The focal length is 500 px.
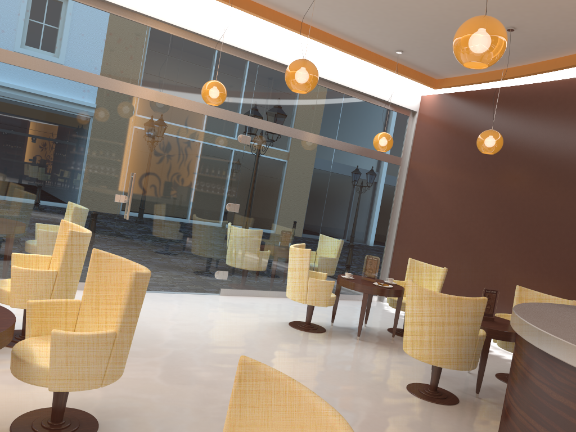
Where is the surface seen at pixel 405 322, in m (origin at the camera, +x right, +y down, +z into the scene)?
(1.09, 0.99, 4.61)

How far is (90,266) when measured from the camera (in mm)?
3252

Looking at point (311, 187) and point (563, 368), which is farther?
point (311, 187)

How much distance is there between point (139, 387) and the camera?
3.67m

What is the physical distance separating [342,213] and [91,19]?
15.3 feet

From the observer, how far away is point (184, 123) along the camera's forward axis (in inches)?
263

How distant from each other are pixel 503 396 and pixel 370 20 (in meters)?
4.67

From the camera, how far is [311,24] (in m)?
6.92

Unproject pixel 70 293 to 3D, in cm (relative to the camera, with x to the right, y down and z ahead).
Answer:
(-183, 65, 418)

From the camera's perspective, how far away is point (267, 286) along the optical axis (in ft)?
25.4

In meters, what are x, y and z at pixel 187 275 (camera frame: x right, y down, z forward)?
(-1.41, 0.83, 6.98)

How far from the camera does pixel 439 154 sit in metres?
8.47

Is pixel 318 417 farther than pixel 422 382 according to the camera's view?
No

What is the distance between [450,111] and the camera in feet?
27.5

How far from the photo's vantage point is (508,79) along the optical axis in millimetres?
7352

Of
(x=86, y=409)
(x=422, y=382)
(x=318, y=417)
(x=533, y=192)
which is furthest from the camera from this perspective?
(x=533, y=192)

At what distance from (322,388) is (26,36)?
16.1 ft

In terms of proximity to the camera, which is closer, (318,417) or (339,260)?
(318,417)

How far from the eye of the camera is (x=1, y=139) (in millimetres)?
5549

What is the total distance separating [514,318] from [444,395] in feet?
6.04

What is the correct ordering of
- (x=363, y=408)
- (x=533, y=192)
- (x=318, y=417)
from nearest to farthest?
(x=318, y=417), (x=363, y=408), (x=533, y=192)

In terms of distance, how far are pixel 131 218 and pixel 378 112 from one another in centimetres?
454

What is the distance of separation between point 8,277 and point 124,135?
2.14m
